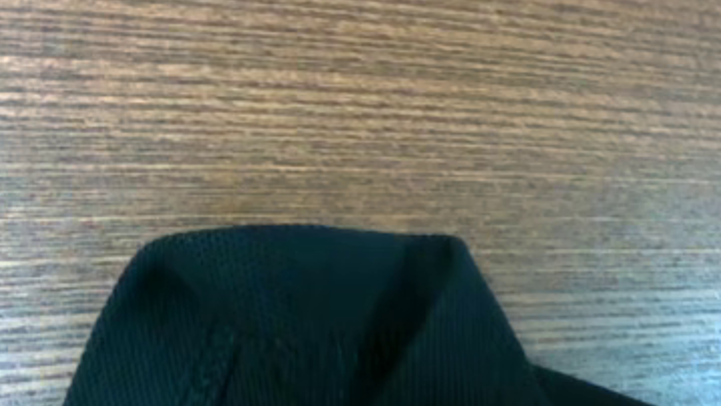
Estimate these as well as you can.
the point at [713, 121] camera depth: 14.1 centimeters
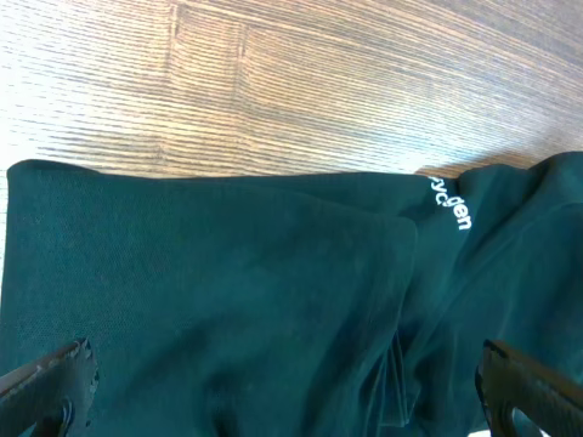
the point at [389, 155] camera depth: 25.6 centimeters
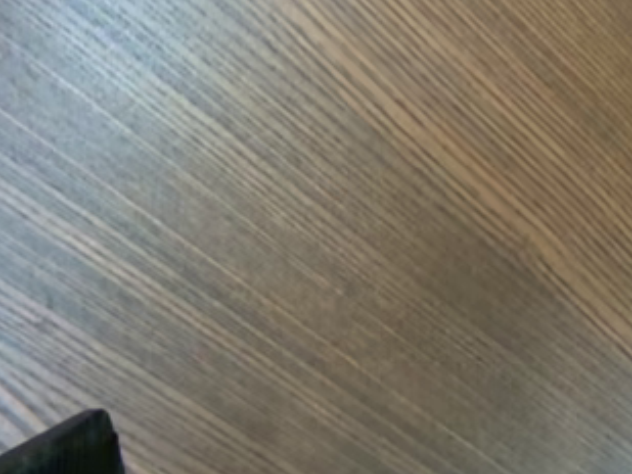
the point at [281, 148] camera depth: 20.5 centimeters
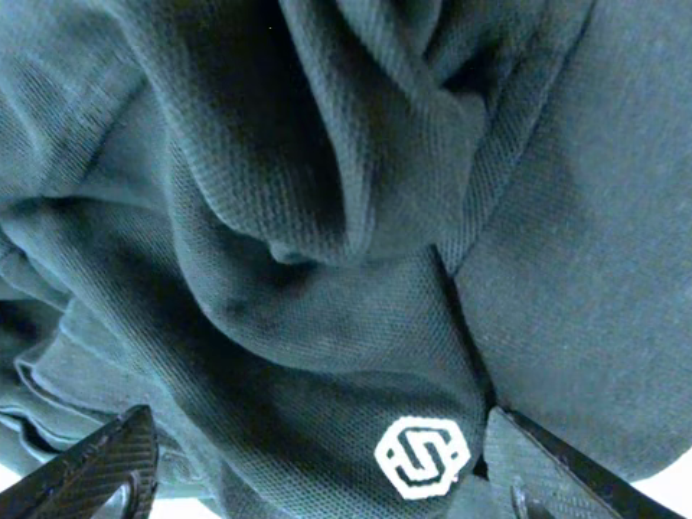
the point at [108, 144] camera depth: 10.6 centimeters
